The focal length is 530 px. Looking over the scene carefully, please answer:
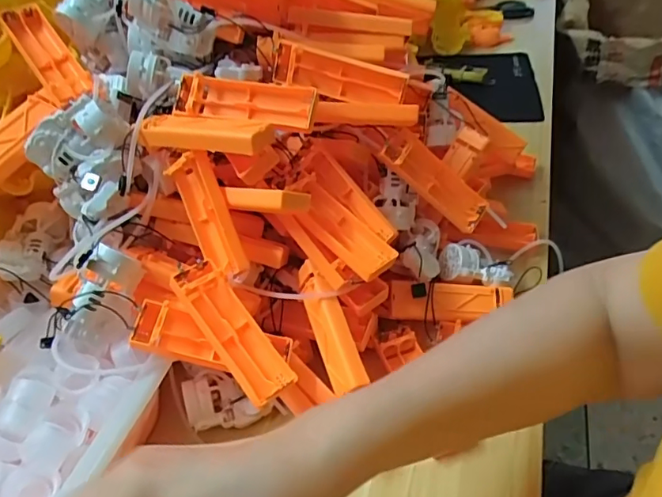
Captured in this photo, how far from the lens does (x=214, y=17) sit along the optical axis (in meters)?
0.429

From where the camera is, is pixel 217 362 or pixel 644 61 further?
pixel 644 61

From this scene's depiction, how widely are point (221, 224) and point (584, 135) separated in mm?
1001

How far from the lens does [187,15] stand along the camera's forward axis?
1.385ft

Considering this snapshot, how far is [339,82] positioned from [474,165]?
155 mm

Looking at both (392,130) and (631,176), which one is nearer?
(392,130)

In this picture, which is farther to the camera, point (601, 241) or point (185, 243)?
point (601, 241)

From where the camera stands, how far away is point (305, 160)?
44.0 centimetres

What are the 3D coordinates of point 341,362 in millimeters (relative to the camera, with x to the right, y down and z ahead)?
(7, 83, 384)

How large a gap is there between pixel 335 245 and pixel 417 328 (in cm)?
11.7

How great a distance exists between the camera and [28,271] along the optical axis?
412 mm

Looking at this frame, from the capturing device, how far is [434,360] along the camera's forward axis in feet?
0.924

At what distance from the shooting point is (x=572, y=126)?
1.131m

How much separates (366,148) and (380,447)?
27.9 cm

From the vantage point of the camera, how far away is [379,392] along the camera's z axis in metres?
0.255

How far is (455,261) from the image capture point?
474 millimetres

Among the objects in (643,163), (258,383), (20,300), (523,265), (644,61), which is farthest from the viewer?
(643,163)

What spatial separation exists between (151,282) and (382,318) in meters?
0.195

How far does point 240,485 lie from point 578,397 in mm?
205

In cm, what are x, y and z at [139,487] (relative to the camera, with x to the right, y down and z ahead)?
(-7.6, 9.4, 20.8)

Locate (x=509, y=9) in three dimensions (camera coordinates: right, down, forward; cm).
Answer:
(33.5, -44.8, 98.7)

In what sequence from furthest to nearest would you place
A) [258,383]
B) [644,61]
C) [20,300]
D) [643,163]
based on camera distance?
[643,163] → [644,61] → [20,300] → [258,383]

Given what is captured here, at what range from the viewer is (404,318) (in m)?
0.450
